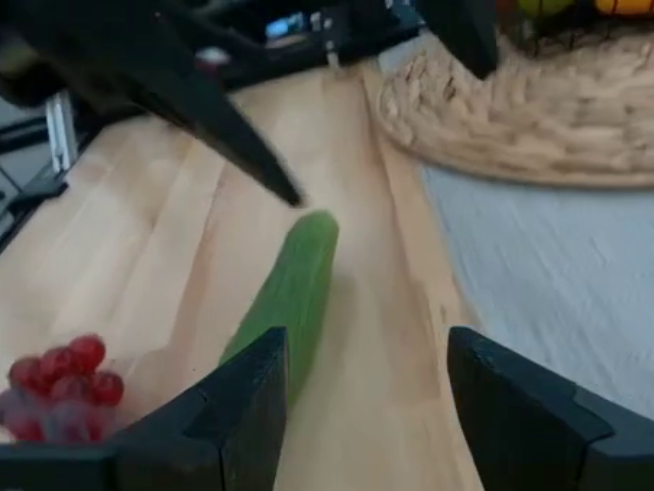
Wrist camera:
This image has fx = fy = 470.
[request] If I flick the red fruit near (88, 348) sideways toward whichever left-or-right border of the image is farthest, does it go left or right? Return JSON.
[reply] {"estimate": "right"}
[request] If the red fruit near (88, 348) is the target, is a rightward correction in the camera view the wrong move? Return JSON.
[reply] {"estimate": "yes"}
